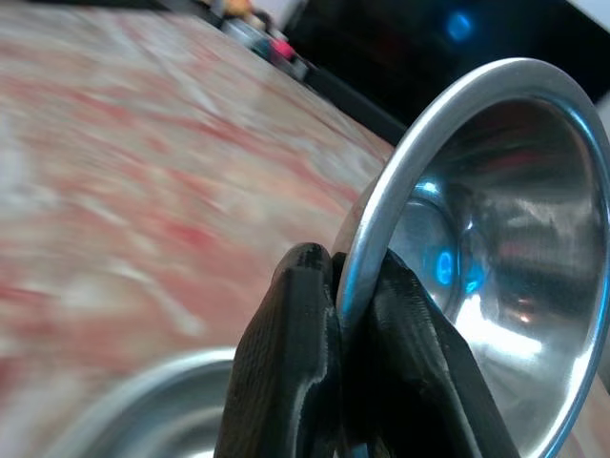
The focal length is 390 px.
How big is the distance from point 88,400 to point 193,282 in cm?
10.4

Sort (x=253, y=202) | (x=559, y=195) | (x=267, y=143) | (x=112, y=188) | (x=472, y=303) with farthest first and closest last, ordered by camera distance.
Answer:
(x=267, y=143), (x=253, y=202), (x=112, y=188), (x=472, y=303), (x=559, y=195)

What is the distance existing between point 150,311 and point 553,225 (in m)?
0.224

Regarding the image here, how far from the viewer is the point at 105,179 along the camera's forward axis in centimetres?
31.4

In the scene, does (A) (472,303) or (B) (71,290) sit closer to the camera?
(A) (472,303)

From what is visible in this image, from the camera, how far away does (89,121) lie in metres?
0.359

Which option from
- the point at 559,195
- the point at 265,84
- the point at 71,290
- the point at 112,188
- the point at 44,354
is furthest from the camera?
the point at 265,84

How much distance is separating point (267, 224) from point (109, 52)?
319 millimetres

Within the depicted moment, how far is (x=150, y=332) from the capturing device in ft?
0.780

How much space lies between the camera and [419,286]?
0.069 meters

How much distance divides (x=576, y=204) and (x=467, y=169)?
3.9cm

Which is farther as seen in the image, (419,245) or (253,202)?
(253,202)

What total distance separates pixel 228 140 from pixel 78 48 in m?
0.201

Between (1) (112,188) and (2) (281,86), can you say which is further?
(2) (281,86)

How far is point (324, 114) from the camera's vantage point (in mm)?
776

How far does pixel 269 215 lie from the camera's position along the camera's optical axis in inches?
15.71

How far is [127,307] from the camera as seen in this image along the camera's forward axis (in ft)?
0.794

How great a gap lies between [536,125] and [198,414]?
18.8 cm

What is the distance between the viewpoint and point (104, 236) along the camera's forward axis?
0.273 metres

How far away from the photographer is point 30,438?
0.172 metres

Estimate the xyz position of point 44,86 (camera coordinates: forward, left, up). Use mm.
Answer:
(363, 247, 134)

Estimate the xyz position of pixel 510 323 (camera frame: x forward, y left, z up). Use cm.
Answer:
(15.1, -7.8, -3.7)

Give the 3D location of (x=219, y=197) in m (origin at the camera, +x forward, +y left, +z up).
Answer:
(0.376, 0.086, 0.030)
